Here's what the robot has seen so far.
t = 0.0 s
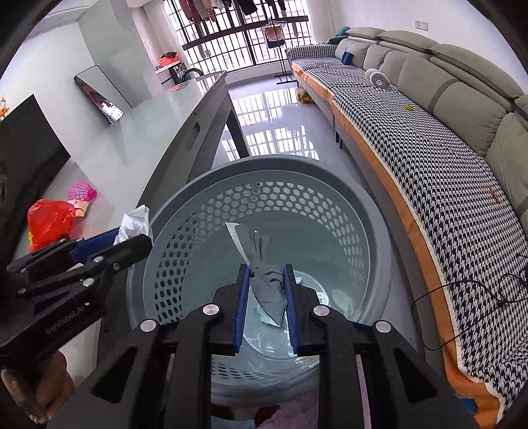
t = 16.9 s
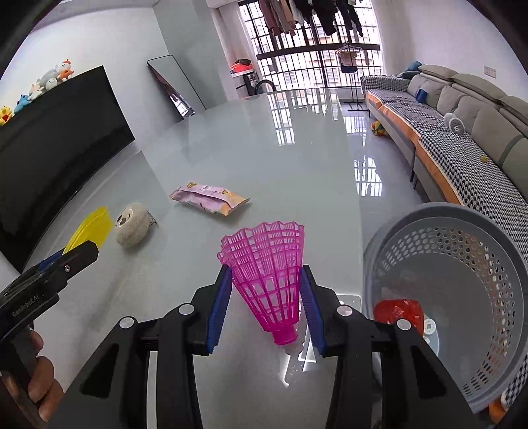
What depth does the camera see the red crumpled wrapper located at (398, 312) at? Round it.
The distance between the lens and the red crumpled wrapper located at (398, 312) is 24cm.
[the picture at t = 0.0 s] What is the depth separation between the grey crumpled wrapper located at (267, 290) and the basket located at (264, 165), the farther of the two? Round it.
From the viewpoint, the basket located at (264, 165) is farther than the grey crumpled wrapper located at (267, 290) by approximately 12cm.
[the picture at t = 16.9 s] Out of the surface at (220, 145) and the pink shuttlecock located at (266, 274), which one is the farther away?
Between the surface at (220, 145) and the pink shuttlecock located at (266, 274), the greater distance from the camera belongs to the surface at (220, 145).
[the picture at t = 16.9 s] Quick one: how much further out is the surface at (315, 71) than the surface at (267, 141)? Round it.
The camera's distance to the surface at (315, 71) is greater than its distance to the surface at (267, 141) by 238cm.
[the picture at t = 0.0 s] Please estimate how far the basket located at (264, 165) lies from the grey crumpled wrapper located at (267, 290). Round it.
Between the basket located at (264, 165) and the grey crumpled wrapper located at (267, 290), the distance is 17cm.
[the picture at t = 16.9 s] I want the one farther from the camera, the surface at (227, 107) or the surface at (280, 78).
When the surface at (227, 107) and the surface at (280, 78) are compared by camera distance, the farther is the surface at (280, 78).
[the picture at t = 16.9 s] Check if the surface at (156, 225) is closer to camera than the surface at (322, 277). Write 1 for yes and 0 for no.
0
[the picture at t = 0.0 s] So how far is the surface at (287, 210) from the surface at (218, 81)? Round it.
The straight-line distance between the surface at (287, 210) and the surface at (218, 81) is 60cm.
